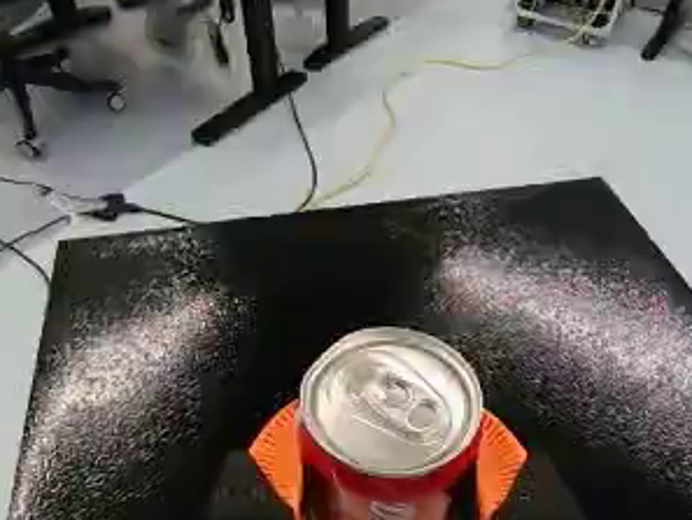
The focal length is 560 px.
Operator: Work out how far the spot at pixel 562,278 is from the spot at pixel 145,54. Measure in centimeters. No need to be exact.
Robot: 251 cm.
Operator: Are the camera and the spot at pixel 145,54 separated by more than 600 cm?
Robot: No.
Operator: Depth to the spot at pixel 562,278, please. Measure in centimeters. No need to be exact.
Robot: 42 cm.
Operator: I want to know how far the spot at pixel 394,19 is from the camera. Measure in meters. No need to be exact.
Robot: 2.85 m.
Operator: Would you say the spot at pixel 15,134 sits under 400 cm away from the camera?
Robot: Yes.
